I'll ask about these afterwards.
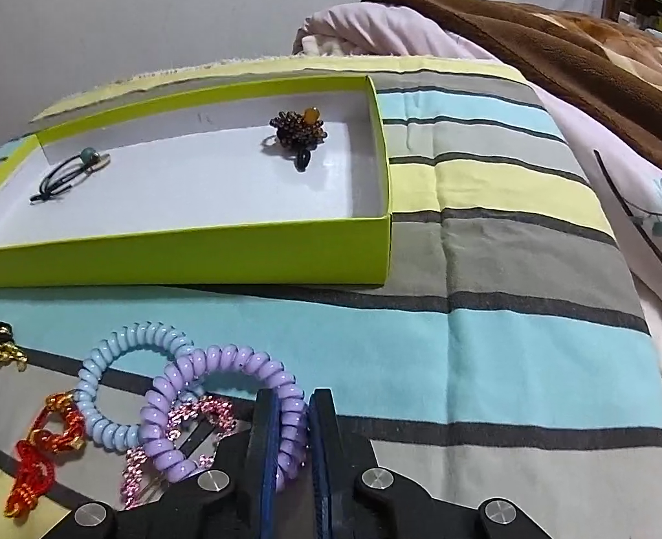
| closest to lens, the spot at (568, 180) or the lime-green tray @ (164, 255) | lime-green tray @ (164, 255) |
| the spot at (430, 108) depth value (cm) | 26.3 |
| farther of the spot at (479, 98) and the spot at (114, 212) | spot at (479, 98) |
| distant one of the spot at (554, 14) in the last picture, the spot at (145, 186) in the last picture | spot at (554, 14) in the last picture |
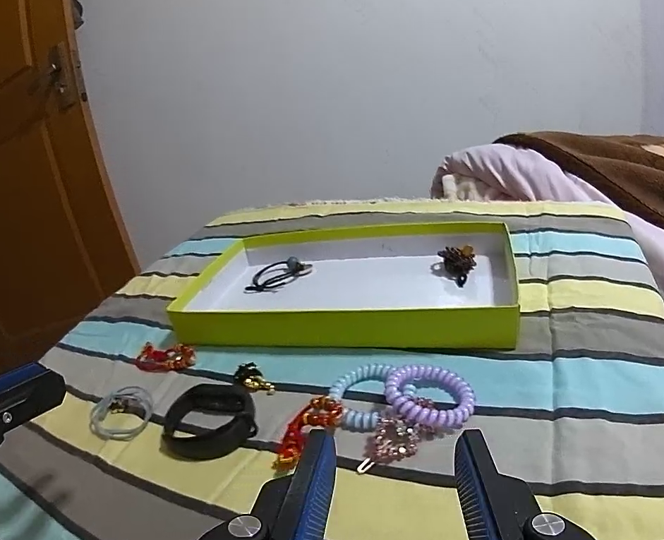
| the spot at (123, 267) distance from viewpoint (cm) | 114.2 |
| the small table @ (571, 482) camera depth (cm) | 17.0 |
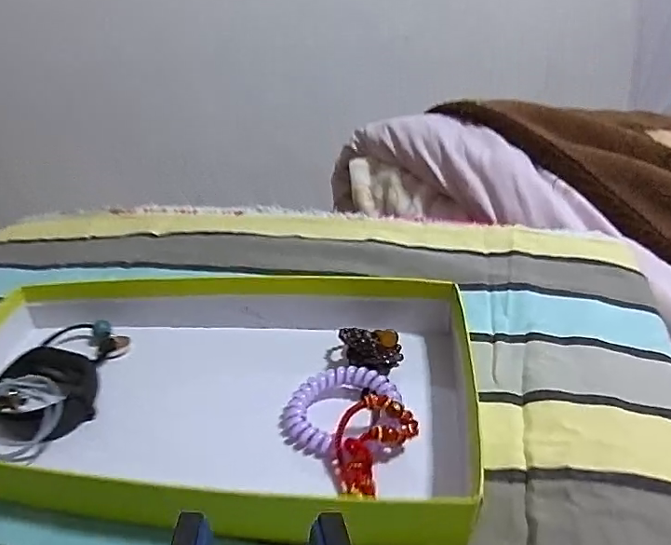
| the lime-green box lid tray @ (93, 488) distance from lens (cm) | 19.7 |
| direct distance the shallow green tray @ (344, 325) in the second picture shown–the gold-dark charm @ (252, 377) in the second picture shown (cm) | 7.4 |
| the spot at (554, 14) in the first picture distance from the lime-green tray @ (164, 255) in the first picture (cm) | 87.1 |
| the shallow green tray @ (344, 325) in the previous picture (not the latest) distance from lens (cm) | 29.9 |
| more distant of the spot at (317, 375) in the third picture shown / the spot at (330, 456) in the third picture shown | spot at (317, 375) in the third picture shown |
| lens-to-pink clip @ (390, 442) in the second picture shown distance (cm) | 22.3 |
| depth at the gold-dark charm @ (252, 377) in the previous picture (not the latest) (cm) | 29.3 |
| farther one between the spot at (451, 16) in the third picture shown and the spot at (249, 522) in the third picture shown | spot at (451, 16) in the third picture shown |
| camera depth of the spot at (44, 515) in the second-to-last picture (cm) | 20.8 |
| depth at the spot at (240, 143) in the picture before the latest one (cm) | 137.6 |
